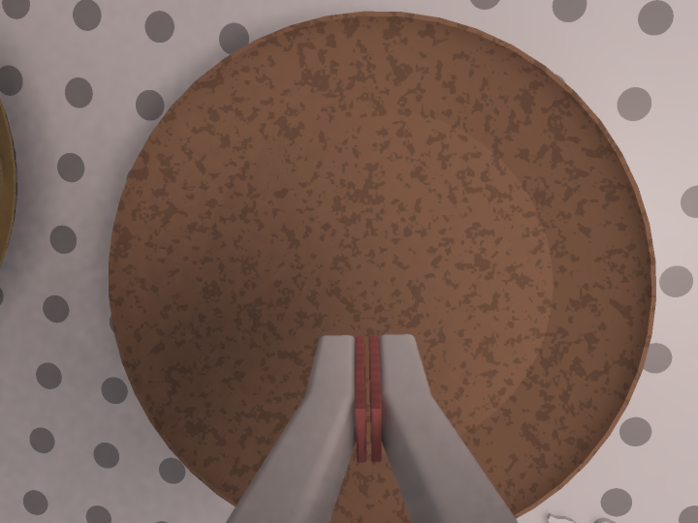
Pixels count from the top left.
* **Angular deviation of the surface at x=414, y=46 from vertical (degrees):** 52
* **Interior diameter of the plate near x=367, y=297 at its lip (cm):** 21.5
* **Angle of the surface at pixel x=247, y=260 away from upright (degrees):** 90
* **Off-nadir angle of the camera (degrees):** 10
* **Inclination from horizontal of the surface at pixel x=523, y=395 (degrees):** 27
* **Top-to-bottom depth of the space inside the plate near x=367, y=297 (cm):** 2.2
